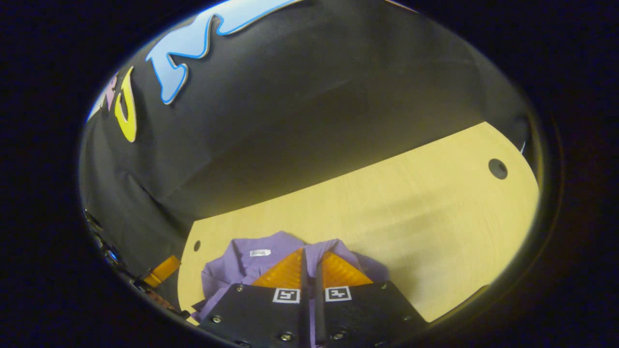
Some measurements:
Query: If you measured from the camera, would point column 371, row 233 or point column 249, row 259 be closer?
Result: It looks like point column 371, row 233 is nearer.
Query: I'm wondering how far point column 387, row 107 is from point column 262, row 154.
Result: Roughly 238 millimeters in a straight line.
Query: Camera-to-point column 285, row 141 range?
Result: Around 256 millimeters.
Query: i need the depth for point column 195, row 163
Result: Somewhere near 295 millimeters.
